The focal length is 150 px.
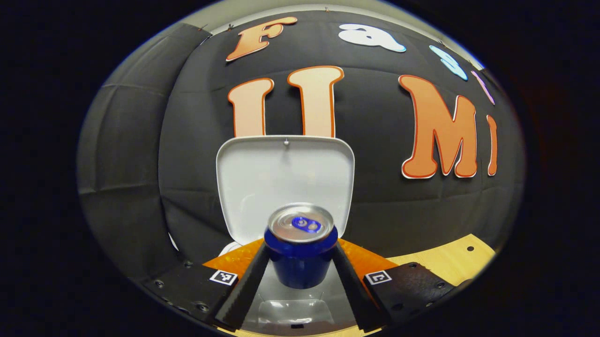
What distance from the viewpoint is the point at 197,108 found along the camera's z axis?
390mm

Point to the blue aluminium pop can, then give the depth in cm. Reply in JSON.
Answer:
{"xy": [300, 248], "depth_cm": 9.2}

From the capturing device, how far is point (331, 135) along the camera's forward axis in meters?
0.33

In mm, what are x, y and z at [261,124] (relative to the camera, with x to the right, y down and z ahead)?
(-104, -139, 374)

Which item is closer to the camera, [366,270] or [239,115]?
[366,270]

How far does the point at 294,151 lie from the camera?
201 millimetres

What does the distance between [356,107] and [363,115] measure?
28 mm

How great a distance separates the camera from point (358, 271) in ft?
0.23

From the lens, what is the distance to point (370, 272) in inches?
2.56

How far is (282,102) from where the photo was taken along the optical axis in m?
0.35

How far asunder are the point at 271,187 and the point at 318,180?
0.07 meters

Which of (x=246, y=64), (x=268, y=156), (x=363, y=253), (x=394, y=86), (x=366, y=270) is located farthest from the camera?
(x=246, y=64)

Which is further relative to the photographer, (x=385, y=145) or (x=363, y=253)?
(x=385, y=145)

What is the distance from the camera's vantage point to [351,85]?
29.8 centimetres

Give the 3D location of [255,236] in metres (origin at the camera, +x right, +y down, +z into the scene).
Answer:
(-0.073, 0.123, 0.215)

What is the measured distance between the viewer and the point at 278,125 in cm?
36.5

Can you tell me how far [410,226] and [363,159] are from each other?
30.3cm

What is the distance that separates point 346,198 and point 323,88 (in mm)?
280
